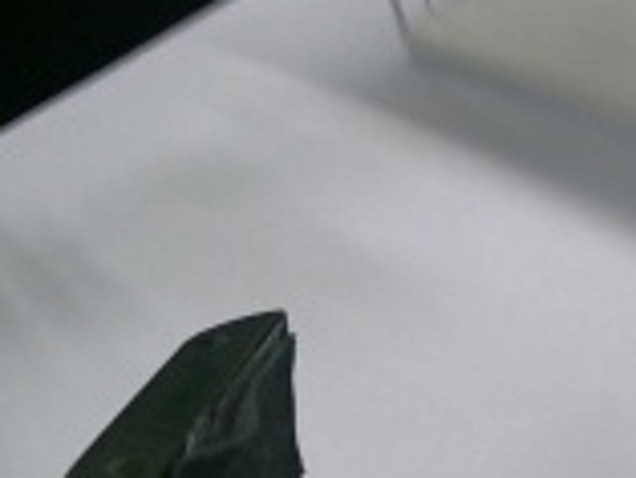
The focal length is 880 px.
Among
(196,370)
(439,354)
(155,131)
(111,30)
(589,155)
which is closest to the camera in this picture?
(196,370)

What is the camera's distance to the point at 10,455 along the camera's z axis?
314mm

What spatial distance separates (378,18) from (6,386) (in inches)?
9.93

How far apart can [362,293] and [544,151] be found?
91mm

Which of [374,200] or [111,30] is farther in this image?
[111,30]

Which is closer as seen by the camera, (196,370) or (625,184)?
(196,370)

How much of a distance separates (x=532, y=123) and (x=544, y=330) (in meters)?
0.114

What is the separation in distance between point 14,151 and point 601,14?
30.1 cm

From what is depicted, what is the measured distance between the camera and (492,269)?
29.3cm

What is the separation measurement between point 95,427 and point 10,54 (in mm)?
449

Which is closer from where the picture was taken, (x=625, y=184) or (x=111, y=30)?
(x=625, y=184)

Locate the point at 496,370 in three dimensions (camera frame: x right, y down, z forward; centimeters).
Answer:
(5.3, 3.9, 25.8)

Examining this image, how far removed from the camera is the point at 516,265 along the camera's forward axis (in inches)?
11.41

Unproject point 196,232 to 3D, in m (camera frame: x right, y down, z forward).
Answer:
(-0.047, -0.002, 0.377)

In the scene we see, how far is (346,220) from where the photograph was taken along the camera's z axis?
0.346m

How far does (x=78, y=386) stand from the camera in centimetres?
32.9

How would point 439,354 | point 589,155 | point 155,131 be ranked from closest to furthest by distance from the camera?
point 439,354, point 589,155, point 155,131

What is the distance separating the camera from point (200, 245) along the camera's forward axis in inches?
14.53

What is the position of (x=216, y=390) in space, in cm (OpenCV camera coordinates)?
(-0.9, 1.4, 8.3)

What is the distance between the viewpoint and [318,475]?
0.836ft

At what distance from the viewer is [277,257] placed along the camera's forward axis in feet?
1.129

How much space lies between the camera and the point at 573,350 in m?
0.252

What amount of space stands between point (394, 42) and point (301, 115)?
6.3cm
